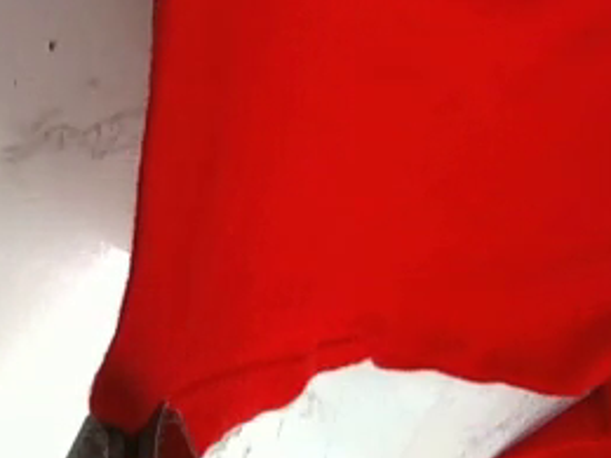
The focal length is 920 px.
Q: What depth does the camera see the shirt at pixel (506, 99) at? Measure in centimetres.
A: It's 31.2 cm away.
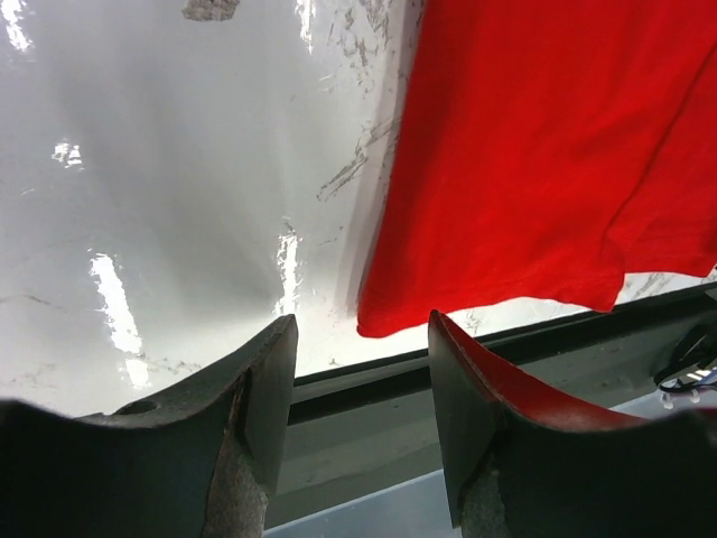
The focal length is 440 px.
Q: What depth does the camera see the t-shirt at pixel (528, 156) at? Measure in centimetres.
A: It's 14.6 cm away.
